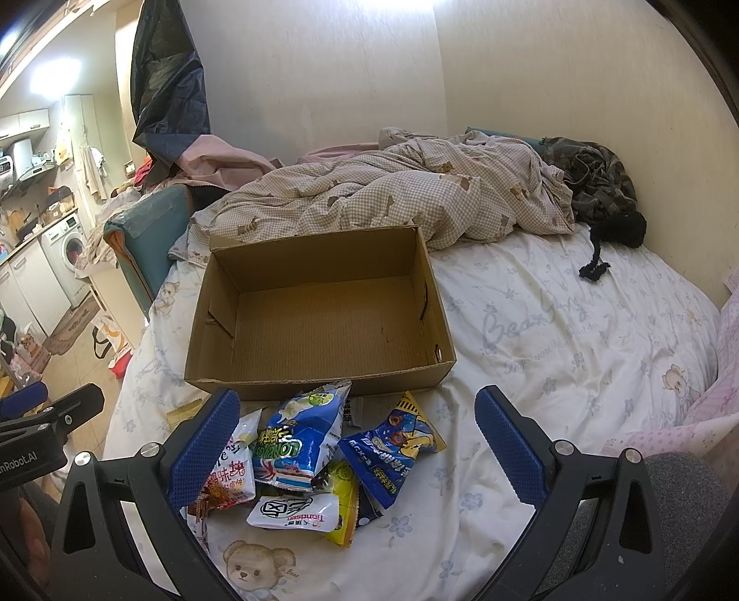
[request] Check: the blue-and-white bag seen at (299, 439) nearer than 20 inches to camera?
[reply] yep
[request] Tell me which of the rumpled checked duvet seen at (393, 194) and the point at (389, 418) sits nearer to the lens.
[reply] the point at (389, 418)
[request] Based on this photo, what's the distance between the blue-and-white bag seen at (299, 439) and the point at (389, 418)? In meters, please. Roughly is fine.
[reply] 0.09 meters
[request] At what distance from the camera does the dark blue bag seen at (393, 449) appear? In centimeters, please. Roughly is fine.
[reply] 23 centimeters
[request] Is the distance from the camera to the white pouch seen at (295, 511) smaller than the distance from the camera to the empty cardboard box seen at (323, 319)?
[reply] yep
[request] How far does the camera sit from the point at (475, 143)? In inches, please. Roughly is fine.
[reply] 38 inches
